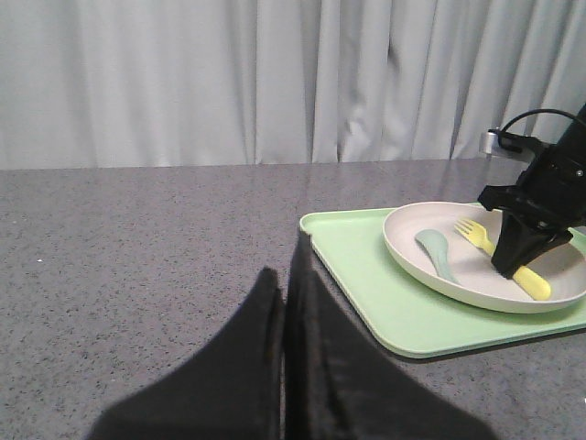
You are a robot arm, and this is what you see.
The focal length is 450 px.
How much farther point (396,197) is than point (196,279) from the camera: 0.259 m.
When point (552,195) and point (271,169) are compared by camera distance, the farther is point (271,169).
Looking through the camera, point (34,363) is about 0.342 m away.
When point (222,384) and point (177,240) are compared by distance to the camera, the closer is point (222,384).
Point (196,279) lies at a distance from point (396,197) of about 0.379 m.
